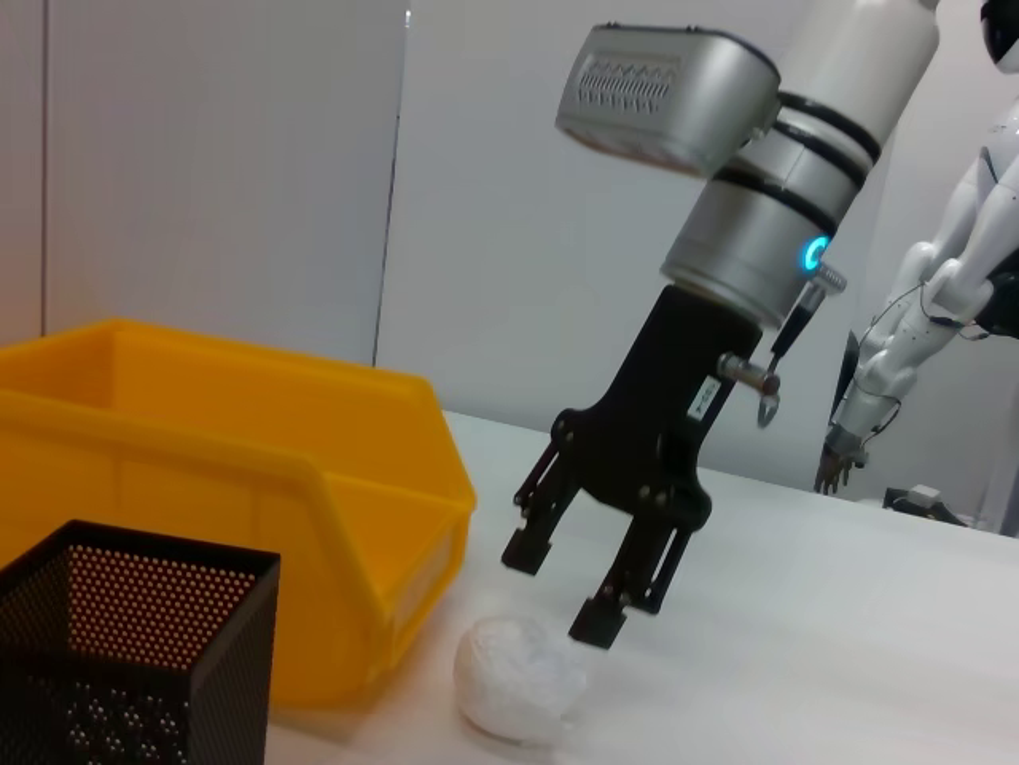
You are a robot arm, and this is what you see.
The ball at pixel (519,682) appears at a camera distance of 42.0 centimetres.
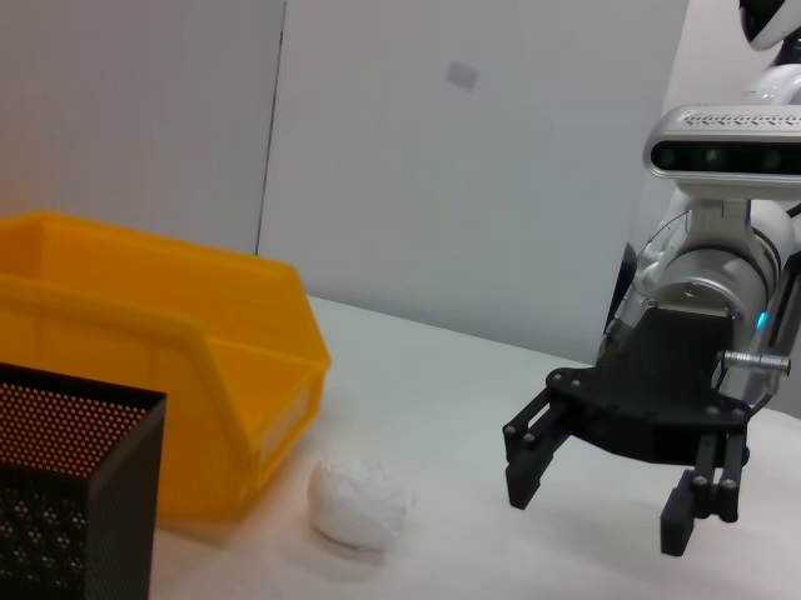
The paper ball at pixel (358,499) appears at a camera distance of 42.2 centimetres.
